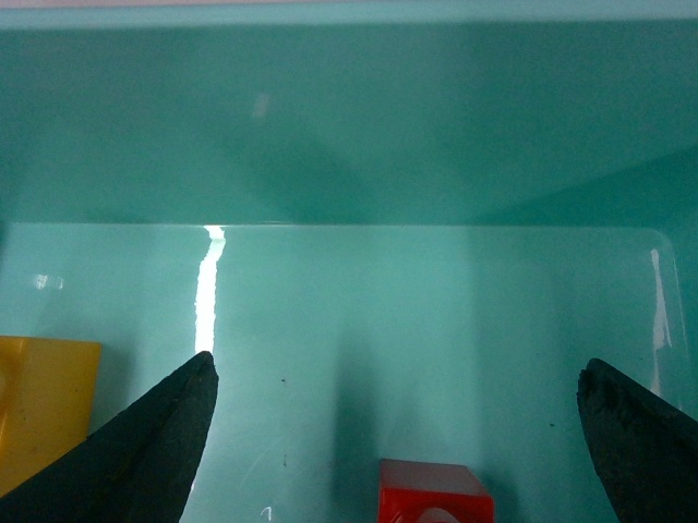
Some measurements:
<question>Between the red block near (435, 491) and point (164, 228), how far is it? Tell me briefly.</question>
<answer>The direct distance between point (164, 228) and the red block near (435, 491) works out to 5.4 in.</answer>
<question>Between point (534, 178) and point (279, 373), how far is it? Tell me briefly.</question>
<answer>The direct distance between point (279, 373) and point (534, 178) works out to 4.3 in.</answer>
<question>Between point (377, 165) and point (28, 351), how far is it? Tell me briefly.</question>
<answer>The direct distance between point (28, 351) and point (377, 165) works out to 4.5 in.</answer>
